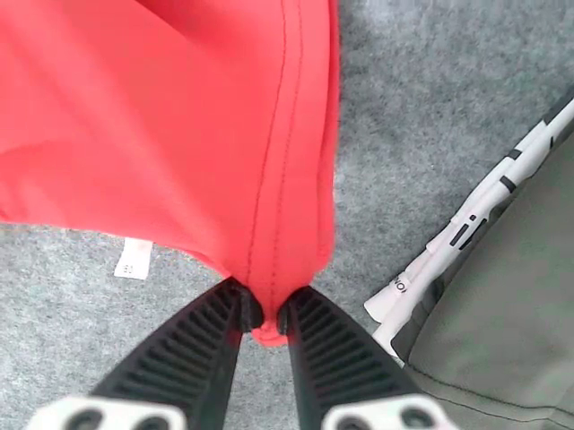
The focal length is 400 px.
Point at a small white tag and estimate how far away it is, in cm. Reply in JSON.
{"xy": [135, 260], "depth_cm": 21.6}
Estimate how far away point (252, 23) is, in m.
0.147
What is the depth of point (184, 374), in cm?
8.7
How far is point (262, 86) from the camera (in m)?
0.150
